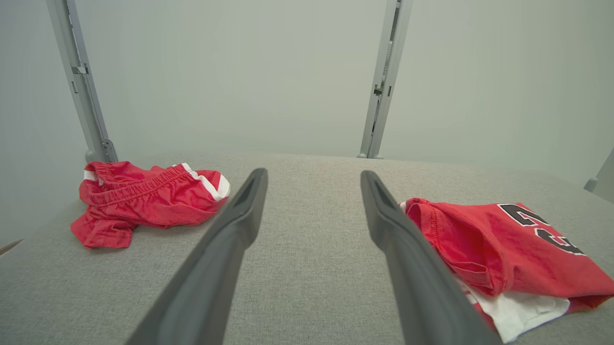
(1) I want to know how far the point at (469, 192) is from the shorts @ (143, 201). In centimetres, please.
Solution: 52.6 centimeters
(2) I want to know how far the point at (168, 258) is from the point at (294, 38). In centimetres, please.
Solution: 71.7 centimeters
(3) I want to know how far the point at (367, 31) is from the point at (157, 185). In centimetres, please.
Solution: 74.3 centimeters
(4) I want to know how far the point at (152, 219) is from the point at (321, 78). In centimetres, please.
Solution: 68.1 centimeters
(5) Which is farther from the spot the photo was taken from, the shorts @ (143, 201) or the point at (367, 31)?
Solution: the point at (367, 31)
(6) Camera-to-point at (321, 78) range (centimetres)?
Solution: 80.2 centimeters
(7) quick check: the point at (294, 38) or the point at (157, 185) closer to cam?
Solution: the point at (157, 185)
